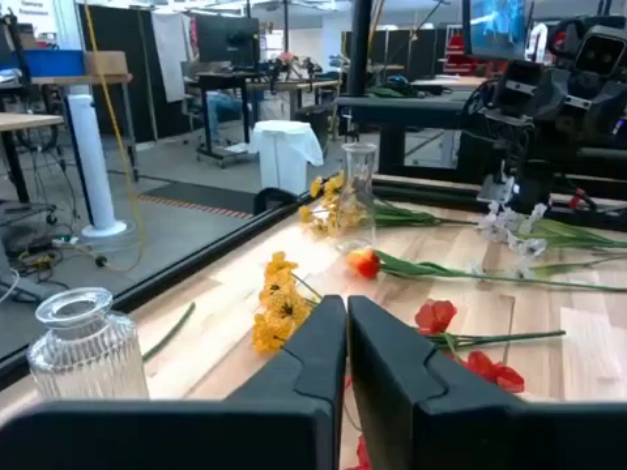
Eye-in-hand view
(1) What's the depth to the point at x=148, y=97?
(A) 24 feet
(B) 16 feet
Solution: (B)
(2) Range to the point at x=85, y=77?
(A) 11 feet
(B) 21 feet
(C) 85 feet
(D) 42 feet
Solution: (A)
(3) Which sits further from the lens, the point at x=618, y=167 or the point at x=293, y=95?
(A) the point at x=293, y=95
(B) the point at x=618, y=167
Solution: (A)
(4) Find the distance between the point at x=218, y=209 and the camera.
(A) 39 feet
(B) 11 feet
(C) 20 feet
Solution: (B)
